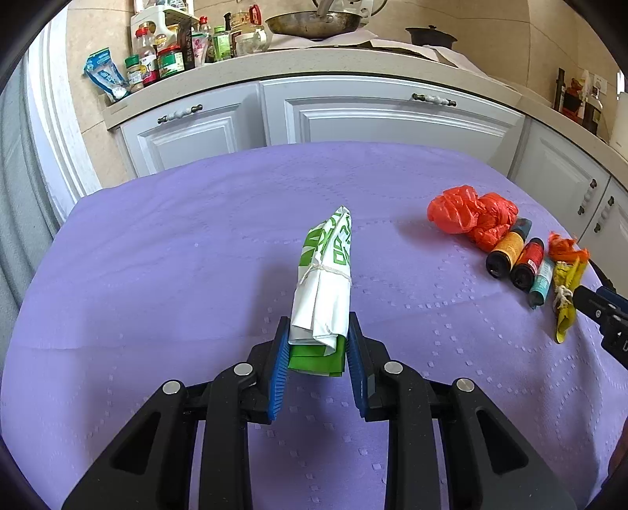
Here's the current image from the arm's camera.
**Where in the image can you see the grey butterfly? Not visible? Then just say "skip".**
skip

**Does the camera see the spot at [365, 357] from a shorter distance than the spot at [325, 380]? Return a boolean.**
True

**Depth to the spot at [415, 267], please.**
~0.168 m.

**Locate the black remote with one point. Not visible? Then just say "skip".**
skip

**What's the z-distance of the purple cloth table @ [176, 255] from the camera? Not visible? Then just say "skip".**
~0.185 m.

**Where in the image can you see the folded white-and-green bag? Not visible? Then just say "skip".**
[325, 274]

